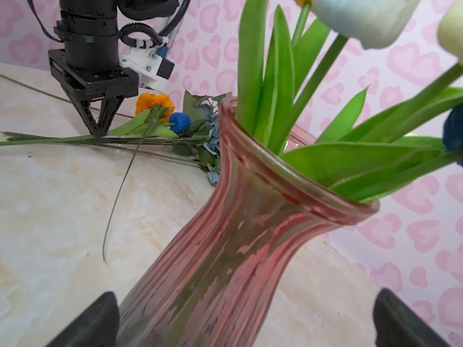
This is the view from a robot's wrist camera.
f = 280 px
Q1. If the image is cropped to the columns between its right edge and the vase at (193,311)'s center, is the green stem at (278,135)'s center inside the crop?
A1. yes

Q2. In a mirror-image copy of the picture, is the green stem at (278,135) farther right than the vase at (193,311)?
A2. no

